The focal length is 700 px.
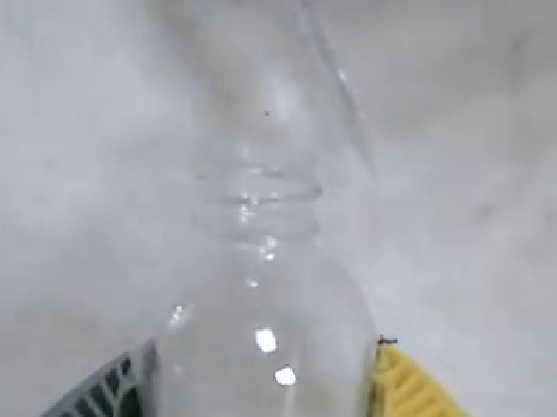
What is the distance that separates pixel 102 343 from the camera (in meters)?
0.15

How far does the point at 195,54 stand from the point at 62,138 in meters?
0.03

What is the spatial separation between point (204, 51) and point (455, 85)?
0.169 feet

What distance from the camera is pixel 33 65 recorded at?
0.15 metres

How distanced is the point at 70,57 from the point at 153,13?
20 mm

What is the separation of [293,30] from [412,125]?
0.102 ft

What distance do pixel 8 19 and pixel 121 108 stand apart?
3.1 cm

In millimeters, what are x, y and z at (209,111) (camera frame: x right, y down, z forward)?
(-15, -20, 148)

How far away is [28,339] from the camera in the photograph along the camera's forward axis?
153mm

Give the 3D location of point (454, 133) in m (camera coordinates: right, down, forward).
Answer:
(0.035, -0.015, 0.143)

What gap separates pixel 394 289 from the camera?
14.5 centimetres

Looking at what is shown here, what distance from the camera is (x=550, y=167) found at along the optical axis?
0.465 feet

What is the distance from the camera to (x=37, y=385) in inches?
6.01

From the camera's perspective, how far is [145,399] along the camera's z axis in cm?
12.6

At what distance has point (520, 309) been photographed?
0.469ft

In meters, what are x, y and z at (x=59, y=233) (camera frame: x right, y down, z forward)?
(-0.048, 0.006, 0.151)

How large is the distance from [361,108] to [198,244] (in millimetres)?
45

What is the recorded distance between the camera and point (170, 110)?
5.85 inches
